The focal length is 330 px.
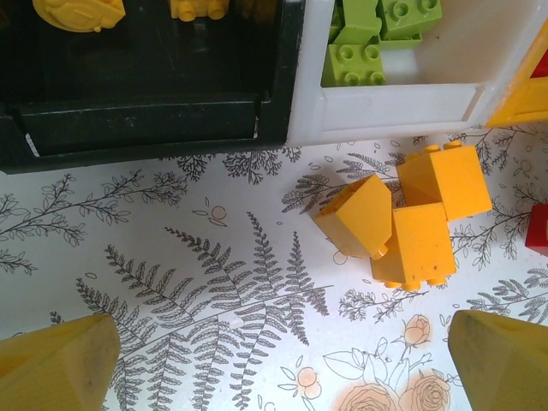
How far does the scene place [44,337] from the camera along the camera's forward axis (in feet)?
0.25

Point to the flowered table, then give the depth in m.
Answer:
(171, 282), 0.167 m

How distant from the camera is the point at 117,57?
172 millimetres

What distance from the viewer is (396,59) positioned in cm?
21.8

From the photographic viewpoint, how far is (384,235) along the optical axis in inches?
6.53

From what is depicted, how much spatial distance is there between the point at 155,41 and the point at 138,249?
0.11 meters

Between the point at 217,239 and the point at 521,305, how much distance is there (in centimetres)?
20.5

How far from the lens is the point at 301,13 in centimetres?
12.0

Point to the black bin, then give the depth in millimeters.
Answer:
(154, 124), 138 millimeters

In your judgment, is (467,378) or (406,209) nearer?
(467,378)

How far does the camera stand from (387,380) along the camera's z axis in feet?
0.62

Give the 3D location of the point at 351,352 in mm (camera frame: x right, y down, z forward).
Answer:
(42, 82, 186)

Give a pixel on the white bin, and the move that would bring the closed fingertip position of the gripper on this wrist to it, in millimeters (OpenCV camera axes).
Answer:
[385,107], offset (51, -83, 69)

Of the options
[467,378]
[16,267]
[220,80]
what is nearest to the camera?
[467,378]

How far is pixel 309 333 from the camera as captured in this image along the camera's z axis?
181 mm

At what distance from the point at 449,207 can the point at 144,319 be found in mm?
168

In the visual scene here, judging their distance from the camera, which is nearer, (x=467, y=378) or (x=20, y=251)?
(x=467, y=378)

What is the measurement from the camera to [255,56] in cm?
15.6

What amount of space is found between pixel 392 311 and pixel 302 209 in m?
0.08

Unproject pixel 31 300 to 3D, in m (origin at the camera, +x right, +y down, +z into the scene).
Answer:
(-0.113, 0.043, 0.151)
